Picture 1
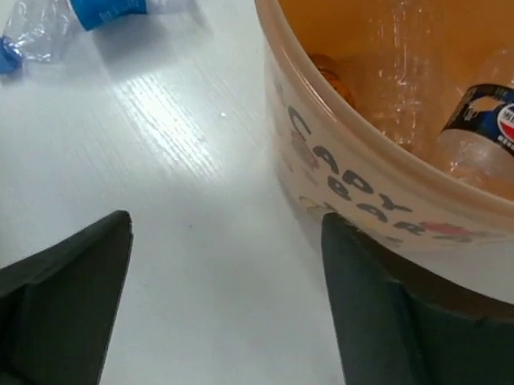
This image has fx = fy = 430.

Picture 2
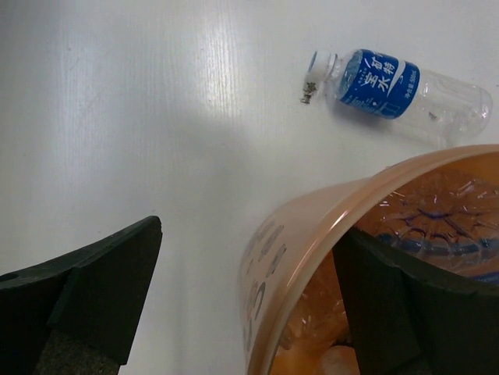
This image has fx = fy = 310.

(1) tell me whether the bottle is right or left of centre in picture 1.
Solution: left
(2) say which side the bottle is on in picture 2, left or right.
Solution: right
